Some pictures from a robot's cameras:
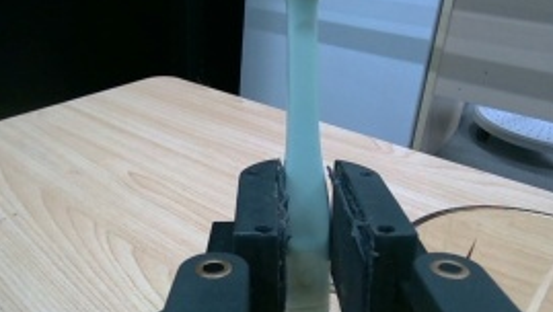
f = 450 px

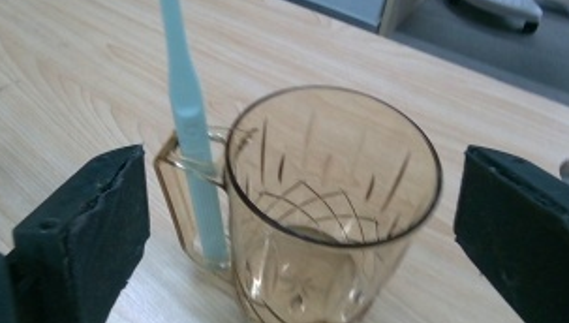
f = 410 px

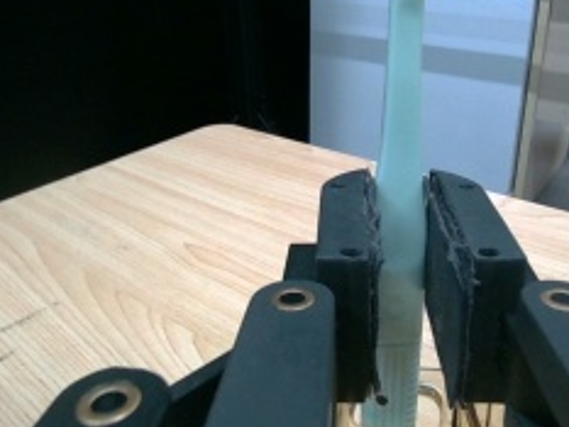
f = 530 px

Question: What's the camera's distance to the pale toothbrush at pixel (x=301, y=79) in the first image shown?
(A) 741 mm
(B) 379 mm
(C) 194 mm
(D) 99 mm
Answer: D

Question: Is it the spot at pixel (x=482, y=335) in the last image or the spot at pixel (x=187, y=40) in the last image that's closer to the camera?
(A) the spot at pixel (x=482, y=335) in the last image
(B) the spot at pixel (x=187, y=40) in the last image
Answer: A

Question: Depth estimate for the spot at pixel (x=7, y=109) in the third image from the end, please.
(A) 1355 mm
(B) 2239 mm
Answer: A

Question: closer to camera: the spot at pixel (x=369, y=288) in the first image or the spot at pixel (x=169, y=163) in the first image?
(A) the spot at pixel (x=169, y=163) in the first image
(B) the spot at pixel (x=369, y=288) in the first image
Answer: B

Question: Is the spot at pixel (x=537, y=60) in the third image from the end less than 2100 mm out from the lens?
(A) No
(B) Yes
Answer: B

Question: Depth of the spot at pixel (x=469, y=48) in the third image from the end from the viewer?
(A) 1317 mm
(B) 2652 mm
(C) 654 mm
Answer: A

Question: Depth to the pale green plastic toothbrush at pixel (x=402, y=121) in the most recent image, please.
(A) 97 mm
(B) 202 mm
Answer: A

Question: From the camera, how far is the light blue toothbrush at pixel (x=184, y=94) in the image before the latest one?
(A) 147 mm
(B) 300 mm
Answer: A

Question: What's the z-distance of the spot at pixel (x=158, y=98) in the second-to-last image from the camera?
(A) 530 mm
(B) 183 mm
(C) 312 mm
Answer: C

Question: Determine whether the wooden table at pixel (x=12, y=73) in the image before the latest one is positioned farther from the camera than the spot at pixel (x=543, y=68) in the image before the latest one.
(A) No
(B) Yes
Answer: A

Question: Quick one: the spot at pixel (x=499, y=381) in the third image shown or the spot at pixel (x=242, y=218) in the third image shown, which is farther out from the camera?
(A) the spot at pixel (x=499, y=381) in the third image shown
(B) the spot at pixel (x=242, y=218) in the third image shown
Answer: B

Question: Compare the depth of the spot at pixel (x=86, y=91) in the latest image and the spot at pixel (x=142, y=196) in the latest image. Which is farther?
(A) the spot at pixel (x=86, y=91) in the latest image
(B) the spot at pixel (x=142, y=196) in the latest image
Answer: A

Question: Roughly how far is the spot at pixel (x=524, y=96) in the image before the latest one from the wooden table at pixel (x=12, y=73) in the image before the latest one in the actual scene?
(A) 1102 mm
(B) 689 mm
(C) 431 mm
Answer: C

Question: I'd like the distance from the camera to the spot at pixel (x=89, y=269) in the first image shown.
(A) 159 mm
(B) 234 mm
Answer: B

